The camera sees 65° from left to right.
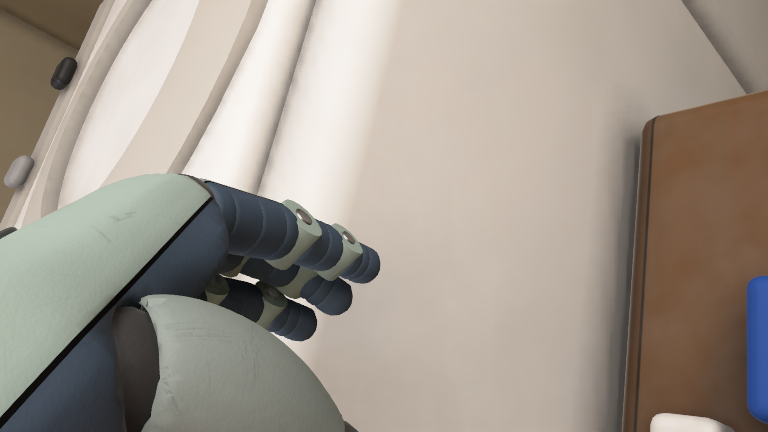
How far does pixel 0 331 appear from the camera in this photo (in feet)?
0.203

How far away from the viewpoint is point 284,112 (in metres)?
0.316

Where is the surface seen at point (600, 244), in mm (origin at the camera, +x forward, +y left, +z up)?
(449, -162, -21)

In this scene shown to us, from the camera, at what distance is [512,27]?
403 mm

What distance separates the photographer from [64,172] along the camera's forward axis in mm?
544

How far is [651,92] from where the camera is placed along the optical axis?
54.8cm

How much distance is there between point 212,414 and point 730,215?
16.61 inches

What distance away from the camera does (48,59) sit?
1.537 meters

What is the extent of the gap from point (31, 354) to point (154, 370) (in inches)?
0.63

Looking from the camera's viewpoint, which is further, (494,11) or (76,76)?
(76,76)

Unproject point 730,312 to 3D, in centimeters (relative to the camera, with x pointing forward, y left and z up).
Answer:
(38.6, -22.3, -6.2)

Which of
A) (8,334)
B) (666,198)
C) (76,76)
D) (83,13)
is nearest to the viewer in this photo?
(8,334)

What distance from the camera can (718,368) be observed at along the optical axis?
1.241 ft

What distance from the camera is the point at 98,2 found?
1366 millimetres

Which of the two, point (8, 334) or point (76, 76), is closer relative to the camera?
point (8, 334)

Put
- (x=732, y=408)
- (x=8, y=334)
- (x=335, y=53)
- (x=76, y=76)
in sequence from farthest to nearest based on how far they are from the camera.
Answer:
(x=76, y=76) > (x=732, y=408) > (x=335, y=53) > (x=8, y=334)

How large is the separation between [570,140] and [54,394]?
1.376 feet

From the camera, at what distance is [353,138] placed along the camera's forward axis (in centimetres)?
29.7

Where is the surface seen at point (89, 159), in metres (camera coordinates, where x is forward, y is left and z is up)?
(0.494, 0.242, 0.047)

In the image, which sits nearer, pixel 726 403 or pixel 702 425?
pixel 702 425

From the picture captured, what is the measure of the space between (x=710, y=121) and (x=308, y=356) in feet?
1.167

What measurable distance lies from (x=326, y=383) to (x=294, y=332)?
0.090 metres
